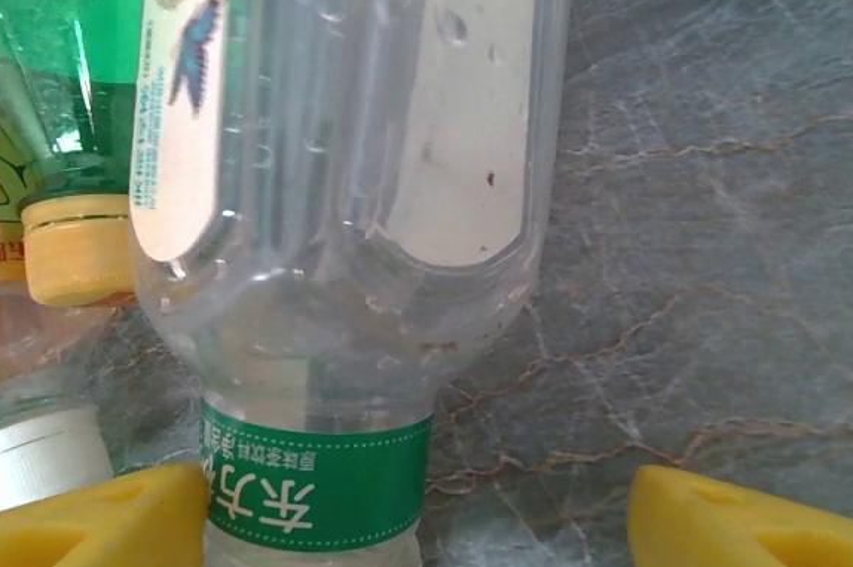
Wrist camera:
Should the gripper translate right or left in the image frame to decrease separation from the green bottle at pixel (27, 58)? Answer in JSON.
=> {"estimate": "left"}
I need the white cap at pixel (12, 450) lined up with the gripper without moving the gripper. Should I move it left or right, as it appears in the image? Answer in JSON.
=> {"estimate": "right"}
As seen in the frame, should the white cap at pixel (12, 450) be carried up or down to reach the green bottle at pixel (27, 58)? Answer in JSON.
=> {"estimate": "up"}
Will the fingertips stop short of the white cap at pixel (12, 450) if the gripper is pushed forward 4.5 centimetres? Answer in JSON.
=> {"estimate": false}
